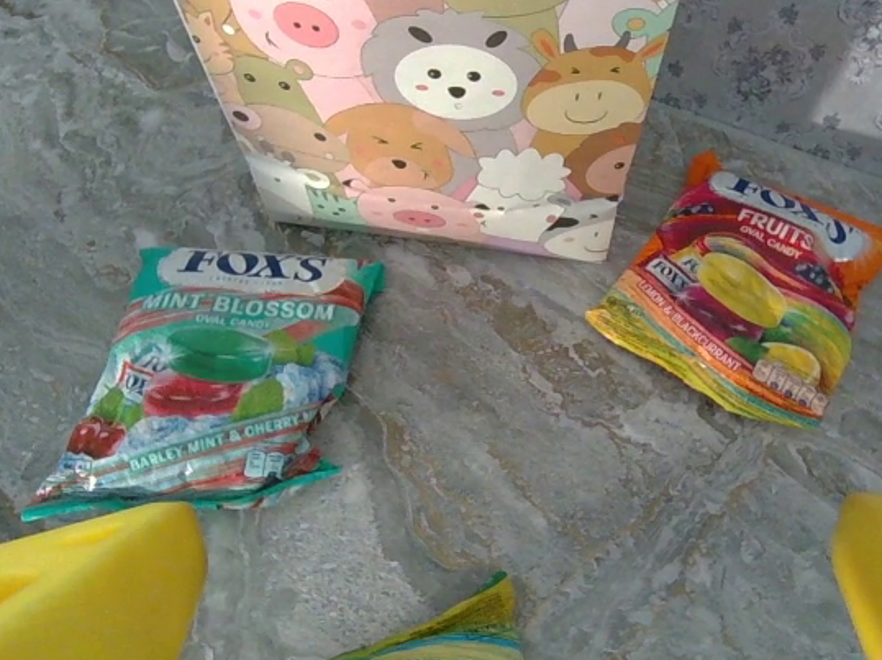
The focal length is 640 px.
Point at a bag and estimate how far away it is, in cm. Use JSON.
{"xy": [430, 58], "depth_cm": 26.0}
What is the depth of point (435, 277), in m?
0.381
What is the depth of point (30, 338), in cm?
34.6
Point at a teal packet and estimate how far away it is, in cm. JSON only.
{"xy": [209, 377], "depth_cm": 30.0}
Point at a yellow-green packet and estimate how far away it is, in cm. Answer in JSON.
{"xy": [430, 650], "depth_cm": 25.0}
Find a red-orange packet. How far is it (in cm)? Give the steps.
Position in the image: (750, 287)
Opposite edges: (646, 245), (851, 340)
Apparent size = √((851 - 646)² + (340 - 245)²) = 226 px
Physical size ≈ 12.0 cm
Distance from the camera = focal length × physical size / apparent size = 640 × 12.0 / 226 = 34.0 cm
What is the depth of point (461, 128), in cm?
29.3
